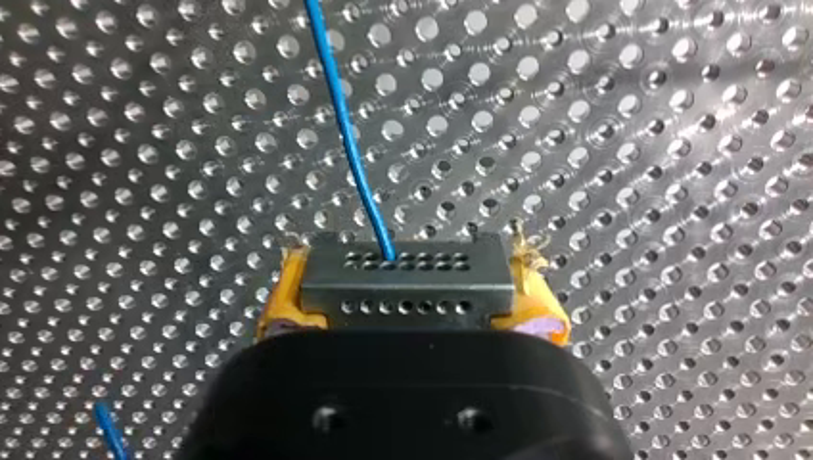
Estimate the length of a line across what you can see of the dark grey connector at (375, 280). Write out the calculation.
Physical span ~ 4.5 cm
Edge pixels: (301, 280), (511, 280)
Apparent span = 511 - 301 = 210 px
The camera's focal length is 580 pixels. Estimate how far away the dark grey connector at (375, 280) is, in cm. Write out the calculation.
Distance from the camera = focal length * physical span / apparent span = 580 * 4.5 / 210 = 12.4 cm
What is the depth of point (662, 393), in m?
0.315
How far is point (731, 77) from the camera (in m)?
0.246
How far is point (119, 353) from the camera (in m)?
0.353
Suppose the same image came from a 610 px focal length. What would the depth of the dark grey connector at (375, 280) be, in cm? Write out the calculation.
Distance from the camera = focal length * physical span / apparent span = 610 * 4.5 / 210 = 13.1 cm
